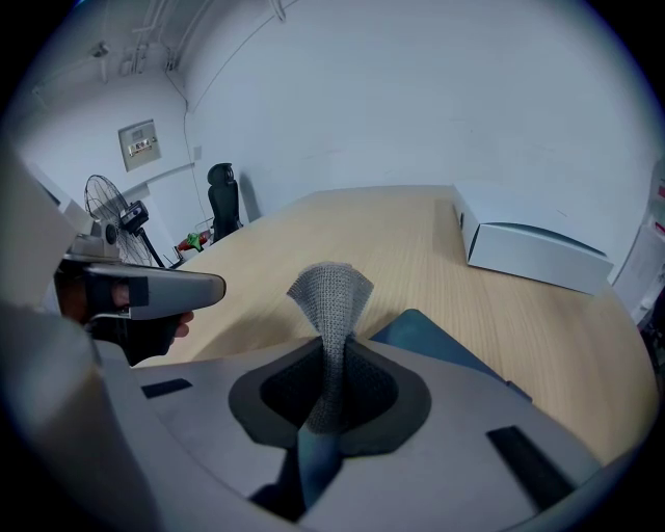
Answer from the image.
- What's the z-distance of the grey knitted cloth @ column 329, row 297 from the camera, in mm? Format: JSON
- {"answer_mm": 100}
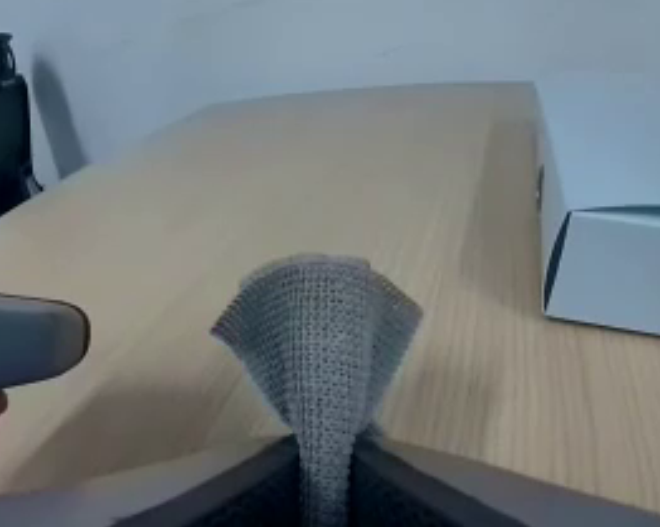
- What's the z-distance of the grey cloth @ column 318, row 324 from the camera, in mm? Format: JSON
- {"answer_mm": 102}
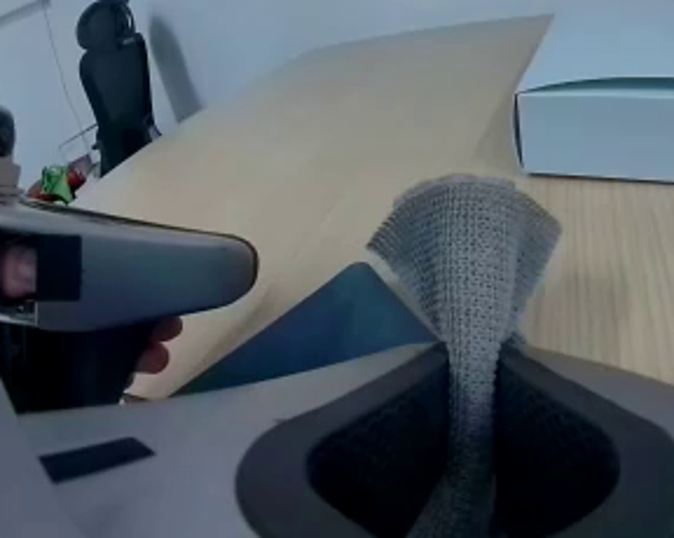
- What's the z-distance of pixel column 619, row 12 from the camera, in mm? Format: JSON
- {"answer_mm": 220}
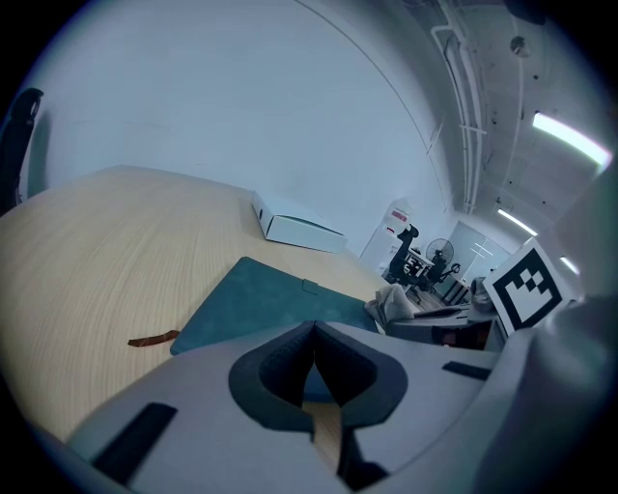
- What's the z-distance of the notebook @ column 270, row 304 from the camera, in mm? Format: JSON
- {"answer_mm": 152}
